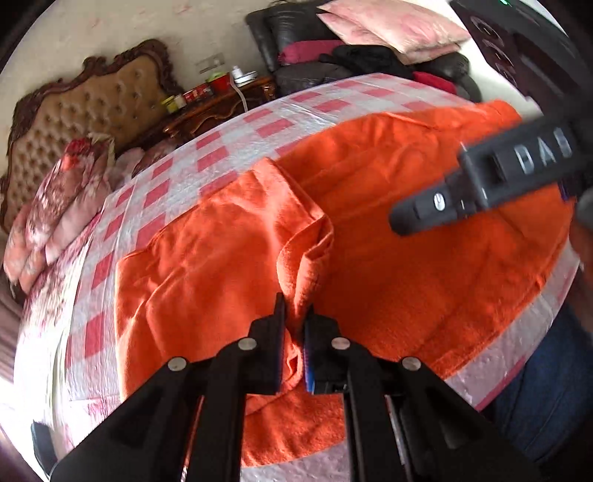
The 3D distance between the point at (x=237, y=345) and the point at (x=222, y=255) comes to 3.9 in.
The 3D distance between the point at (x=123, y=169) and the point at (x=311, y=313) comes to 48.9 in.
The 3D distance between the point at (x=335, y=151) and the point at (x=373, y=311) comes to 5.8 in.
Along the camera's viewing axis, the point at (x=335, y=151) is 7.8 in out.
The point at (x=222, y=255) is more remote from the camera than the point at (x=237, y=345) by 3.4 in.
